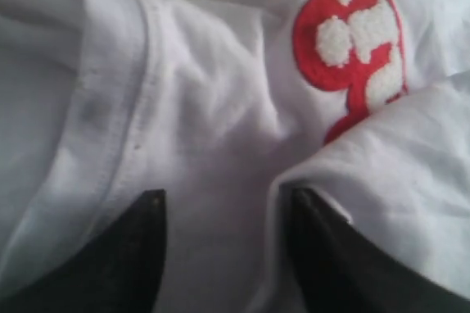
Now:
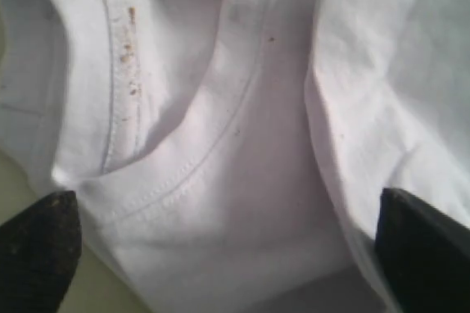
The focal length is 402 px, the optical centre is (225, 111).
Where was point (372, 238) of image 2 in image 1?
moved
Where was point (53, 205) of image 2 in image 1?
on the gripper
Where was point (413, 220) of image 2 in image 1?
on the gripper
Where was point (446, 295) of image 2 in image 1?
on the gripper
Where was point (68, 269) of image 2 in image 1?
on the gripper
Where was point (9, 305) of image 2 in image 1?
on the gripper
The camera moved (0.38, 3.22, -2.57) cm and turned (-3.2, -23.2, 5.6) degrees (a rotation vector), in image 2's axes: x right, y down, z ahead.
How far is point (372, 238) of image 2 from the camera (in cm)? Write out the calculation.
In image 1: it moved, so can't triangulate
Depth ≈ 11.8 cm
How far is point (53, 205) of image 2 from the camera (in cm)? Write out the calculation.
In image 1: it moves with the camera, so can't triangulate
Depth ≈ 10.4 cm
